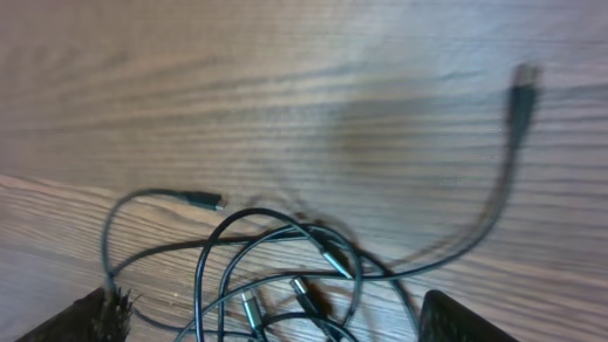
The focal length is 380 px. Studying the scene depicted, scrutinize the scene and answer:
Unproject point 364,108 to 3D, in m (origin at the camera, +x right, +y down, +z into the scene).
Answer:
(0.041, -0.043, 0.262)

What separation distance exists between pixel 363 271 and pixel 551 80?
6.74 inches

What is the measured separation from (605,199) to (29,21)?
17.77 inches

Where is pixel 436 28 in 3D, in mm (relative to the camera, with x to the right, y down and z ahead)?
(82, -89, 243)

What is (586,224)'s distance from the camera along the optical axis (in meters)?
0.244

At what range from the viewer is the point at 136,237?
0.328m

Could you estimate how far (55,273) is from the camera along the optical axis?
1.179 feet

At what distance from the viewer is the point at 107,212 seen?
33.0 cm

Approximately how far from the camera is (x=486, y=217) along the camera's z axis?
25.7cm

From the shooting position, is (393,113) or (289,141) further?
(289,141)

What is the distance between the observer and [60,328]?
0.217ft

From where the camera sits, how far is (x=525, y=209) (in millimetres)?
250

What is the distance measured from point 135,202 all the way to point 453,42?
27.4 cm

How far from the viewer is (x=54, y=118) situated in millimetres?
325

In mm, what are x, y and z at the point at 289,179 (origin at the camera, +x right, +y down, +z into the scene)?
(-11, 7, 284)

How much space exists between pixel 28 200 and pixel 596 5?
46.7cm

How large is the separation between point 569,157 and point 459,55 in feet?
0.296

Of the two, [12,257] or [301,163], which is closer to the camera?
[301,163]

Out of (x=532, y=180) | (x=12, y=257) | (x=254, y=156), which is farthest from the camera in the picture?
(x=12, y=257)

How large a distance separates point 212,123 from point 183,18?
8.2cm

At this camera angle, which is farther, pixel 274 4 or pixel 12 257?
pixel 12 257

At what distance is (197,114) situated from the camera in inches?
11.47

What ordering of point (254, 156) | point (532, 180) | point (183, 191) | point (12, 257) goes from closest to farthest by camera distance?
point (532, 180)
point (254, 156)
point (183, 191)
point (12, 257)
